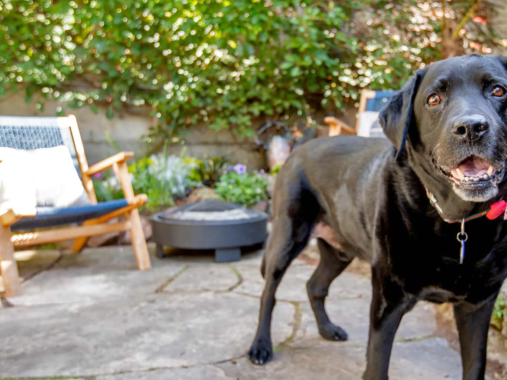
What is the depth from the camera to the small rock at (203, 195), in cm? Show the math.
Edges: (185, 201), (218, 195)
Real size across the line of sight ≈ 29.8 cm
Apparent size = √((218 - 185)² + (201 - 195)²) = 34 px
Focal length ≈ 510 px
Distance = focal length × real size / apparent size = 510 × 29.8 / 34 = 447.0 cm
